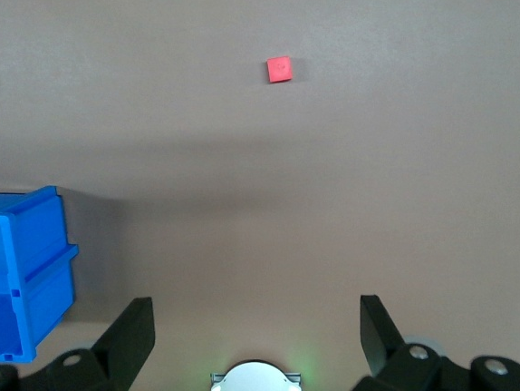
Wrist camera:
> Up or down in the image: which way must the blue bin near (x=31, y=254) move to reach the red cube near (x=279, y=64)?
Up
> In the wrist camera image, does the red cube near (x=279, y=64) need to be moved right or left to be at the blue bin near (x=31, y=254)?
Left
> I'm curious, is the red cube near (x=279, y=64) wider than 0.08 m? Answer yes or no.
No
